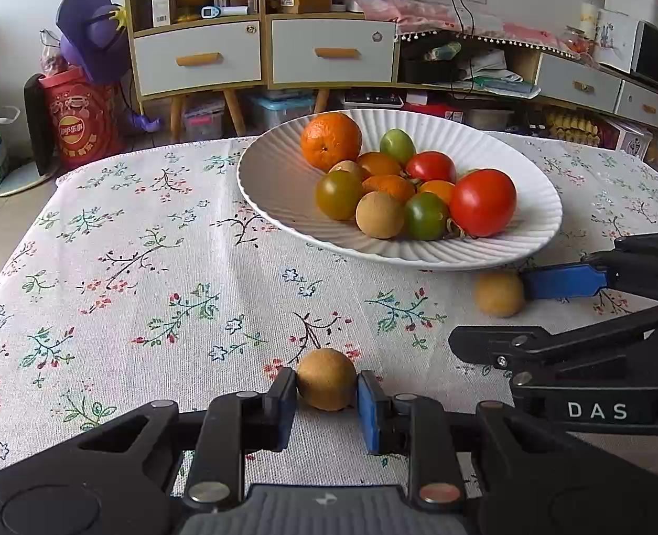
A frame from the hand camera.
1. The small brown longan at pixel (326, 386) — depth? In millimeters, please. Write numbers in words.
one hundred thirty-nine millimetres
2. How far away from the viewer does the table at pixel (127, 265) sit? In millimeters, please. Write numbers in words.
two hundred twenty-four millimetres
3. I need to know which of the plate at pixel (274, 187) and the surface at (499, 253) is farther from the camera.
the plate at pixel (274, 187)
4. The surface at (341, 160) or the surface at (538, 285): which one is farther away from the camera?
the surface at (341, 160)
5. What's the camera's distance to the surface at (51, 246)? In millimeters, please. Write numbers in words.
two hundred forty millimetres
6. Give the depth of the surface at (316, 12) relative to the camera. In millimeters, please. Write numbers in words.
nine hundred forty-seven millimetres
